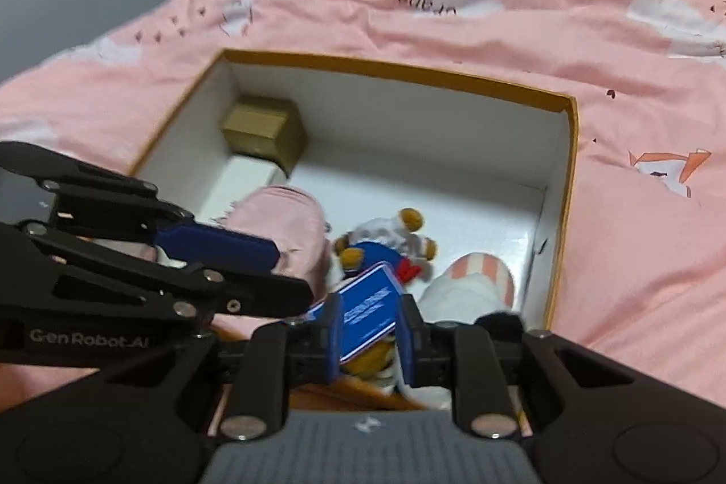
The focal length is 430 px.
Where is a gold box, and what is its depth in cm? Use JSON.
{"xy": [261, 126], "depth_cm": 37.2}
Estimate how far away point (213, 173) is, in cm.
38.6
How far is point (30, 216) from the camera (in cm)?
11.7
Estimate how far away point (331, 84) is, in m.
0.348
